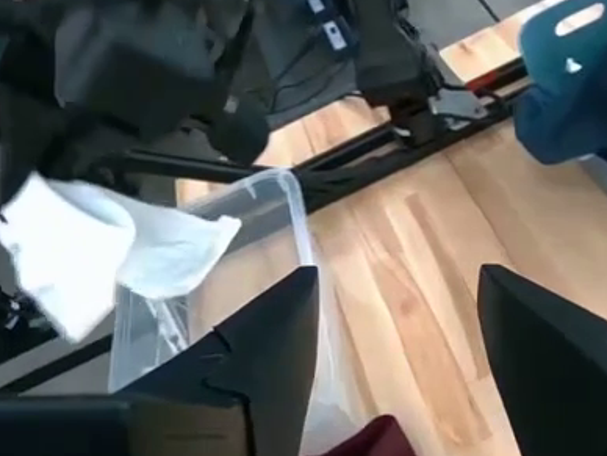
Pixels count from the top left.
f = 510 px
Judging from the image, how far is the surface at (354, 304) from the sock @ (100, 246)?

In the real scene, the surface at (354, 304) and the sock @ (100, 246) are separated by 33.2 cm, point to point.

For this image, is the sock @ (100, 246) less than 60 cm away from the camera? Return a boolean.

True

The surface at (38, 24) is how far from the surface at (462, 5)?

In the real scene, the surface at (462, 5) and the surface at (38, 24) are separated by 225.6 cm, point to point.

